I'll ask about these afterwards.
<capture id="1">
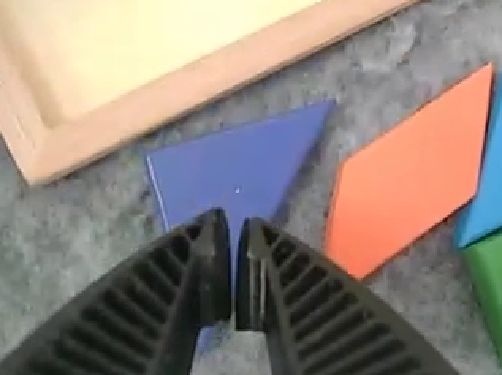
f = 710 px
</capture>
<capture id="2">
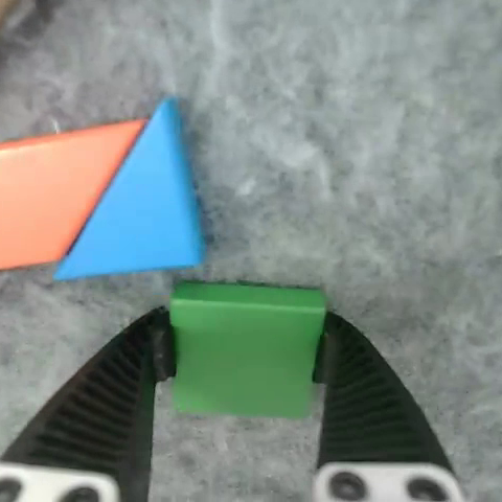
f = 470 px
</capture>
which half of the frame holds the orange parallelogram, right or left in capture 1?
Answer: right
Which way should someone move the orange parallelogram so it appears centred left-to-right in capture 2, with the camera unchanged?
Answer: right
